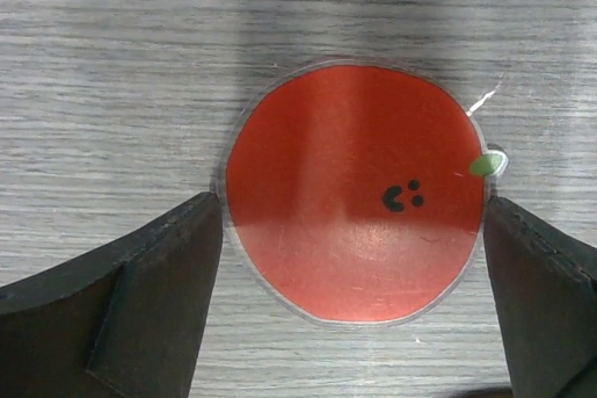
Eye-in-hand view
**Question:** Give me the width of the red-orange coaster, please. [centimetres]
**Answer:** approximately 7.7 cm

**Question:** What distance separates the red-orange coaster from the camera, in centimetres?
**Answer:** approximately 14.8 cm

